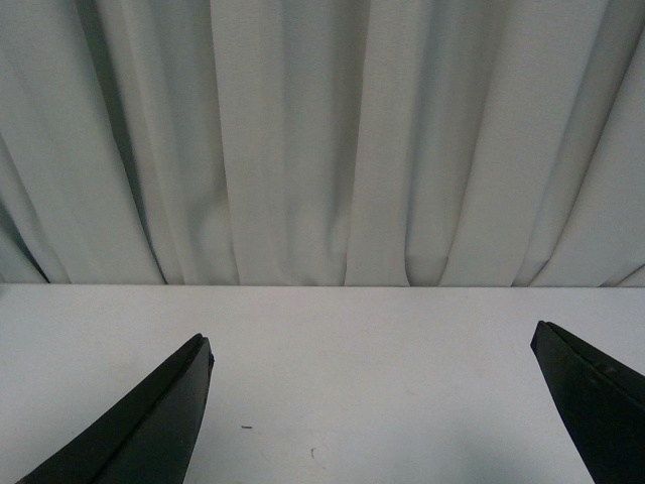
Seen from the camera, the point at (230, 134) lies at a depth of 0.42m.
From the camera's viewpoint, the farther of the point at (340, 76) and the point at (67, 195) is the point at (67, 195).
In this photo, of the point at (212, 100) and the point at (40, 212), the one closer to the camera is the point at (212, 100).
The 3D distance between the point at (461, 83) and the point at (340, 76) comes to 0.12m.
